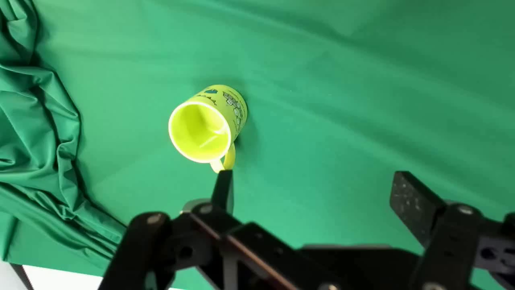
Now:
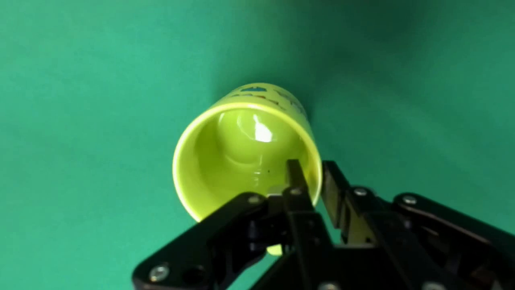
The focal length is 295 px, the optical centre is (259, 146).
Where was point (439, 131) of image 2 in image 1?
[378, 144]
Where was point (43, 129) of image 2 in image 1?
[175, 172]
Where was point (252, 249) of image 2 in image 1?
on the gripper
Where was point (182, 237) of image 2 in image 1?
on the gripper
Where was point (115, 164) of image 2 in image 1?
[210, 185]
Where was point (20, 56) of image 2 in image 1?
[160, 143]
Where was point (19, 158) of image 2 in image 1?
[167, 187]
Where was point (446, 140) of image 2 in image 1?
[384, 149]
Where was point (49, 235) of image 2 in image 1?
hidden
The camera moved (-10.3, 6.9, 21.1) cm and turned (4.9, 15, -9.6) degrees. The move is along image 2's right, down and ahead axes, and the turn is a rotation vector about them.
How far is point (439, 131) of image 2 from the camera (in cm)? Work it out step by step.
In image 1: (378, 144)
Lens distortion: small
With the camera's turn undone = (378, 144) rotated by (-4.9, -15, 9.6) degrees = (292, 181)
Disparity in x = 292 - 439 = -147 px
Pixels from centre = 292 - 259 = 33 px
Depth = (focal length * move right - pixels from centre * move ahead) / disparity = (295 * (-10.3) - 33 * 21.1) / (-147) = (-3038.5 - 696.3) / (-147) = -3734.8 / (-147) = 25.4 cm
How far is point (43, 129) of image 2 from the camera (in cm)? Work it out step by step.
In image 1: (175, 172)
Lens distortion: small
With the camera's turn undone = (175, 172) rotated by (-4.9, -15, 9.6) degrees = (75, 179)
Disparity in y = 179 - 129 = 50 px
Pixels from centre = 179 - 146 = 33 px
Depth = (focal length * move down - pixels from centre * move ahead) / disparity = (295 * 6.9 - 33 * 21.1) / 50 = (2035.5 - 696.3) / 50 = 1339.2 / 50 = 26.8 cm
